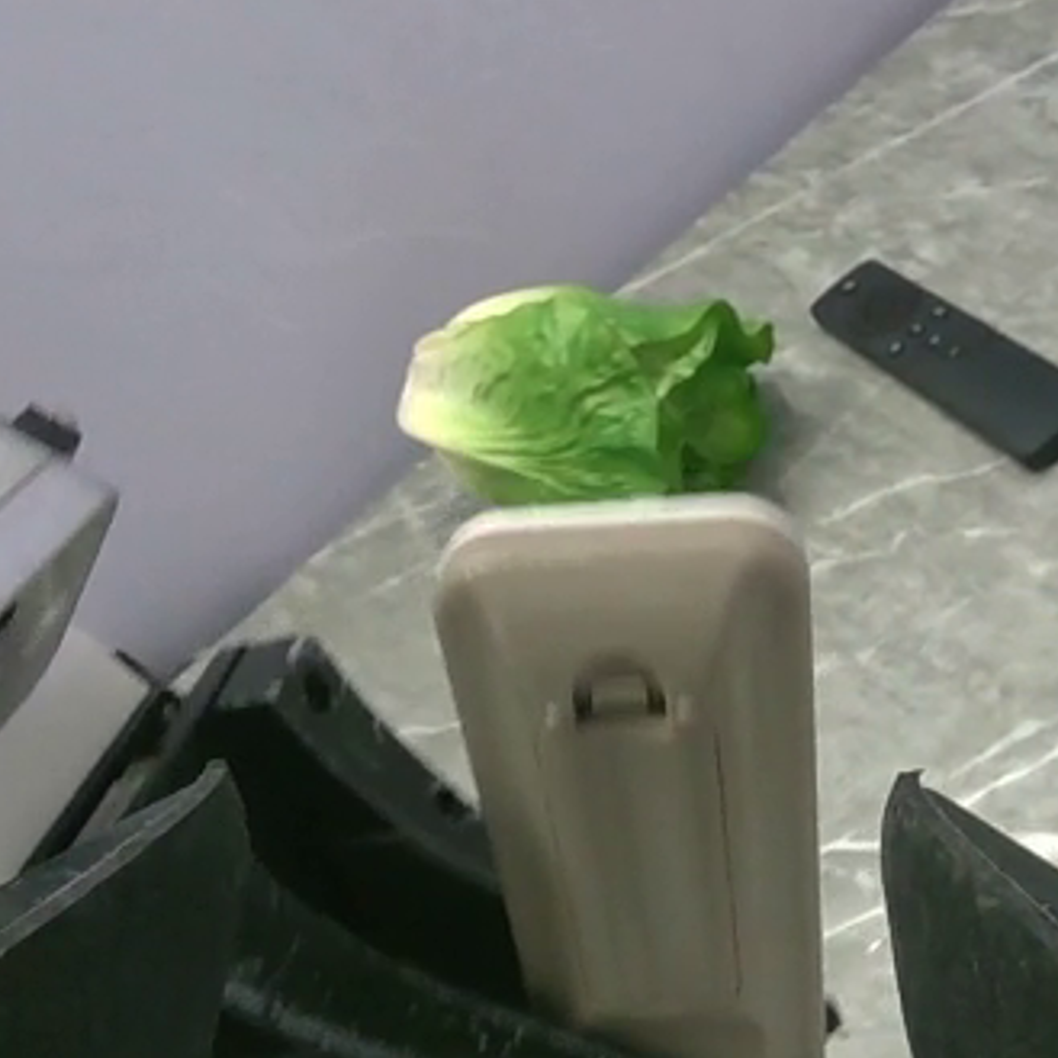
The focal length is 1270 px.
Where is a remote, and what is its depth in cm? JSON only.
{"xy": [1024, 406], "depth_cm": 47.8}
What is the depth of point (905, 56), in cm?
66.6
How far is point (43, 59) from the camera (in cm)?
53.2
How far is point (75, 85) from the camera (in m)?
0.542
